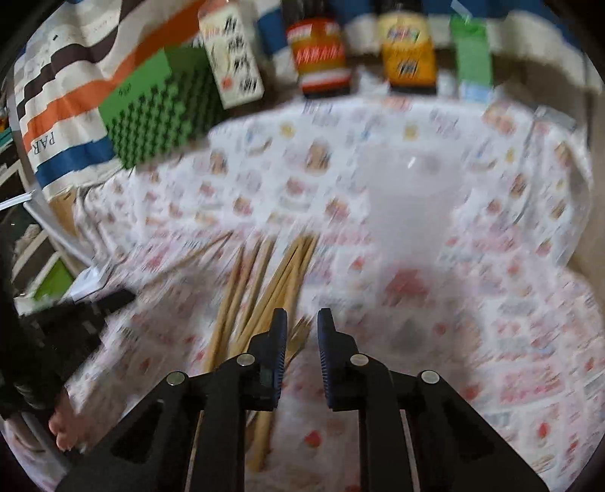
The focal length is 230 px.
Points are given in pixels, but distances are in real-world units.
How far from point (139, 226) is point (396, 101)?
47.8 centimetres

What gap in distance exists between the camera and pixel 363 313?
183 mm

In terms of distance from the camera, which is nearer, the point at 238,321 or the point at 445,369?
the point at 445,369

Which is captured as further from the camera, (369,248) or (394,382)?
(369,248)

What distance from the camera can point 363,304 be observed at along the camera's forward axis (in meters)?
0.190

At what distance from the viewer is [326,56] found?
0.590ft

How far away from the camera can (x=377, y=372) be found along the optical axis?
7.0cm

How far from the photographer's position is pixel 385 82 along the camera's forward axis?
9.50 inches

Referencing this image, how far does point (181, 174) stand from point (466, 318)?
1.256ft

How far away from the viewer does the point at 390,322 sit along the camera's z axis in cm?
17.1

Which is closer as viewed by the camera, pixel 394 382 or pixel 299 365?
pixel 394 382

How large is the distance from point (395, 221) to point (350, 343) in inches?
4.71

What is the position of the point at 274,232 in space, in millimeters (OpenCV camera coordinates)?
(-37, -30, 300)

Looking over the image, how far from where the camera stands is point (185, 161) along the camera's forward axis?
276mm

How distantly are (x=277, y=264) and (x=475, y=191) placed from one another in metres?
0.252

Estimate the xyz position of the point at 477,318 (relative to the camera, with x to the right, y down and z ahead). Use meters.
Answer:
(0.145, 0.052, 0.148)

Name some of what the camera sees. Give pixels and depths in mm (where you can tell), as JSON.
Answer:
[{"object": "green carton", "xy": [473, 57]}, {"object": "translucent plastic cup", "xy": [408, 204], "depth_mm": 156}]

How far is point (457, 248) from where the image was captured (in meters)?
0.212
